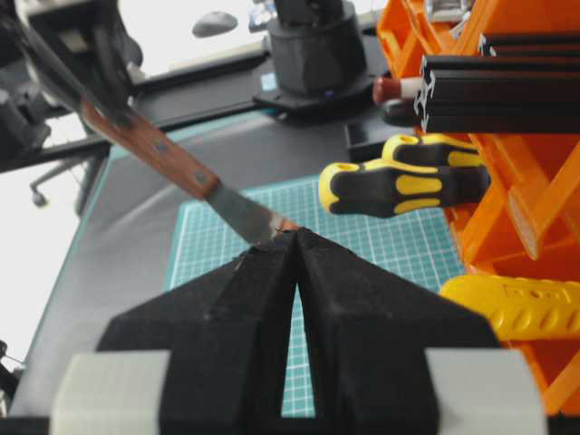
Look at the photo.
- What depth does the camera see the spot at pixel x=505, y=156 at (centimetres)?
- Its depth is about 18.8 cm.
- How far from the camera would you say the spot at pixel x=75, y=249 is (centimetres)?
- Approximately 63.8 cm.
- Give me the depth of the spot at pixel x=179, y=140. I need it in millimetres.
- It's roughly 756 mm from the lens.
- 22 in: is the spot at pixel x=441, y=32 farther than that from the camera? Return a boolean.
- false
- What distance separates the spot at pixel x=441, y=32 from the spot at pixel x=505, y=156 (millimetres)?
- roughly 102 mm
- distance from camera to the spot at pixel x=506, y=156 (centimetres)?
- Looks like 18.7 cm.
